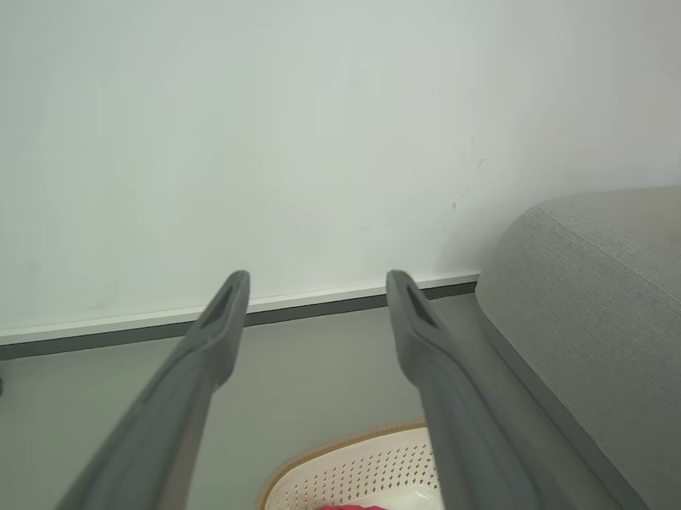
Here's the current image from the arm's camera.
the spot at pixel (648, 170) camera range (meters)	0.817
the spot at pixel (532, 321) compared to the spot at pixel (195, 117), nearer	spot at pixel (195, 117)
lens-to-spot at pixel (654, 273) distance (meters)	0.446
dist the spot at pixel (444, 433) to the spot at pixel (565, 139) (meters)	0.785
the spot at pixel (444, 433) distance to camera (meters)	0.082
line length the spot at pixel (648, 170) to the spot at pixel (195, 117) (meters)	0.973
the spot at pixel (565, 139) depth value (meters)	0.693
